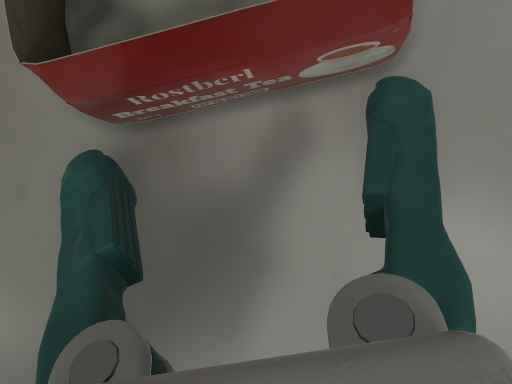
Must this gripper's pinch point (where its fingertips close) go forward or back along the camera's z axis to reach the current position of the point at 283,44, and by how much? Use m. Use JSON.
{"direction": "forward", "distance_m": 0.019}

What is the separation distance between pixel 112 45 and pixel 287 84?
0.084m

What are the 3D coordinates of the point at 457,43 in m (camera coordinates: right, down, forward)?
(0.093, -0.068, 0.186)

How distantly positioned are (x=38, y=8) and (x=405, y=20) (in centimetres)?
13.7

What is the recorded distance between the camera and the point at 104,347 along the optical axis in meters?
0.073

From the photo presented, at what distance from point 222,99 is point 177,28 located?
0.068 metres

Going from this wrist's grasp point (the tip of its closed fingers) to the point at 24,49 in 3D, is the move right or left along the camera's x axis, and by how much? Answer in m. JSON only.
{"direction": "left", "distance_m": 0.075}

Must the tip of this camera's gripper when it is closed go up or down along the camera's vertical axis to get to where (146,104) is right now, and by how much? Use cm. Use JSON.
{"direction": "up", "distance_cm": 2.3}

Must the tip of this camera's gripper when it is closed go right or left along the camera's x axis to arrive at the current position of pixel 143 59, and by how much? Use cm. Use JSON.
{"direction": "left", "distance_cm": 3.3}

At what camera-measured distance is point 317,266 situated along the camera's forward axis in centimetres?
19.6

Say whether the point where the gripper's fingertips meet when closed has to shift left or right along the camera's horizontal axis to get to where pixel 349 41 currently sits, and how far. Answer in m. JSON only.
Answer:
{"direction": "right", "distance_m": 0.038}

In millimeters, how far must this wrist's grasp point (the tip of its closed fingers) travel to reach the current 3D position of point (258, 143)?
79

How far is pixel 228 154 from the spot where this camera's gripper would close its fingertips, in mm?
81

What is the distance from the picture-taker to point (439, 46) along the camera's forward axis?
0.187 meters

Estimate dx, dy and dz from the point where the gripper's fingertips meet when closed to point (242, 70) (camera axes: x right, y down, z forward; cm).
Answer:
(-0.1, -3.2, 3.4)

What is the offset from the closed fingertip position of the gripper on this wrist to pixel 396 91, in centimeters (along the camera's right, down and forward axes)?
(3.9, -1.0, -2.2)

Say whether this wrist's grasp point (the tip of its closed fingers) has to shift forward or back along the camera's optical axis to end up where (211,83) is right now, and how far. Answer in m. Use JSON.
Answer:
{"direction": "forward", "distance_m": 0.042}

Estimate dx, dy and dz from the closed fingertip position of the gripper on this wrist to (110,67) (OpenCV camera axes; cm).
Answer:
(-4.5, -2.8, 1.5)

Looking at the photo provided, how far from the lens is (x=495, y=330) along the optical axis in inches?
7.21

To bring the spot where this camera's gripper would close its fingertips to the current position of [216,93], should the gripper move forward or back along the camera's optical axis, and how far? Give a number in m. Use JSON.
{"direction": "forward", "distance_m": 0.056}
